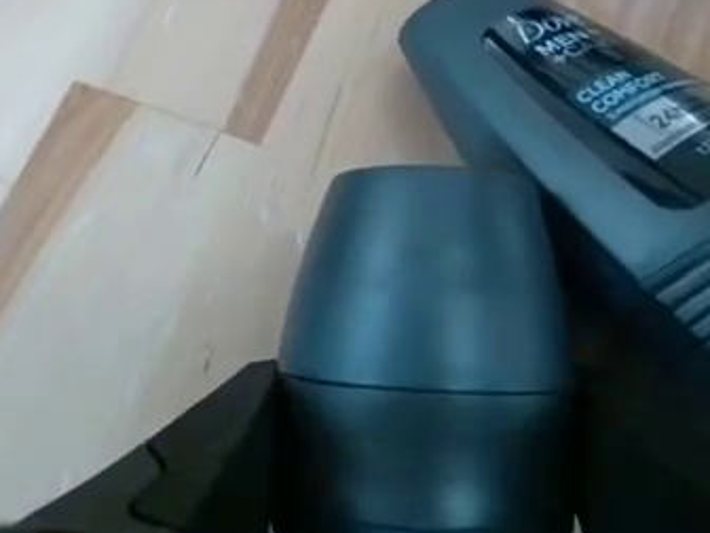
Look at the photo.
1. What depth would a depth sensor at the camera report for the labelled stick at (673, 187)?
roughly 9 centimetres
2. How far is the labelled stick at (673, 187) away from the spot at pixel (432, 123)?
roughly 6 centimetres
3. Looking at this photo, what's the depth of the spot at pixel (381, 364)?
roughly 9 centimetres
4. which one is more distant the spot at pixel (590, 138) or the spot at pixel (324, 180)
the spot at pixel (324, 180)
5. Straight-line distance, the spot at pixel (13, 411) to the spot at pixel (167, 326)?
roughly 3 centimetres
6. What's the depth to the spot at pixel (13, 411)?
roughly 12 centimetres
7. Does the spot at pixel (432, 123) appear deeper in the image than the spot at pixel (599, 358)?
yes
8. camera to the spot at pixel (167, 326) distance pls
roughly 13 centimetres
